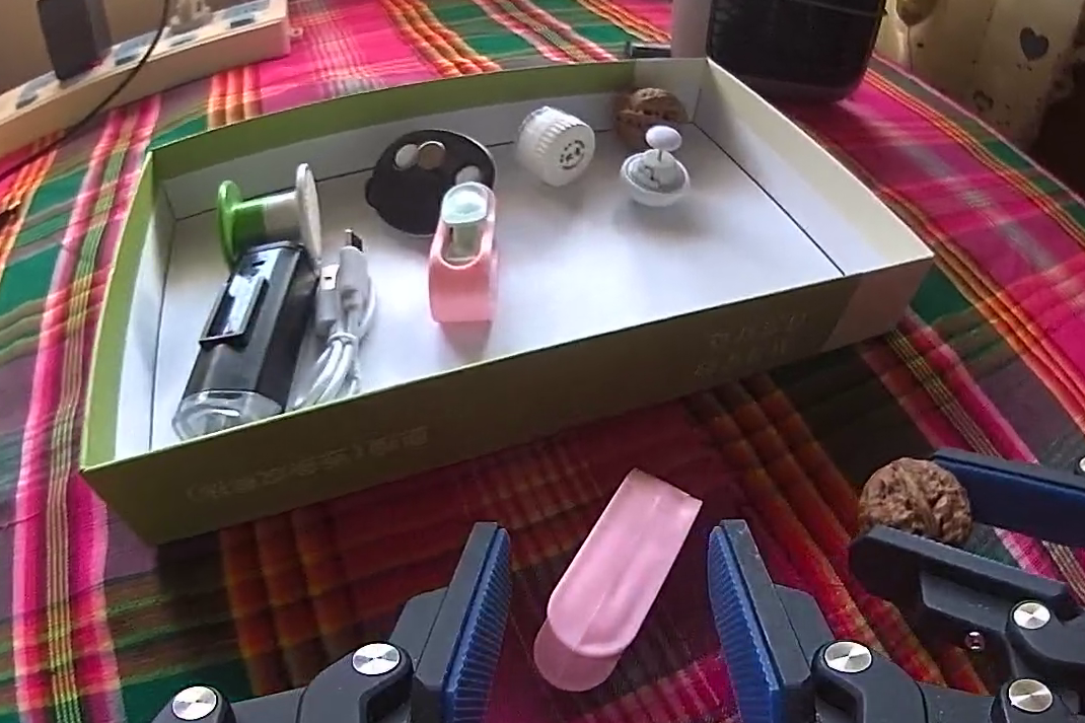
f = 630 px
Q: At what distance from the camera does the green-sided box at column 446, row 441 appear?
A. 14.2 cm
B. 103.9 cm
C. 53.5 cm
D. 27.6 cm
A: A.
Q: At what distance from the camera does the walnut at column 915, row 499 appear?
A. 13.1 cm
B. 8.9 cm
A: A.
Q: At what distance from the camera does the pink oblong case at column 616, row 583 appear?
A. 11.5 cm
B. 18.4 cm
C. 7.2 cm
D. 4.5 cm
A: A.
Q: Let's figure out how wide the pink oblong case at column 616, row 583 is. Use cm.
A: 1.8 cm
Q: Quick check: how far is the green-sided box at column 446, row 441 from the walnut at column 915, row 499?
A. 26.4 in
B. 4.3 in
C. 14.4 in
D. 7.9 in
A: B.
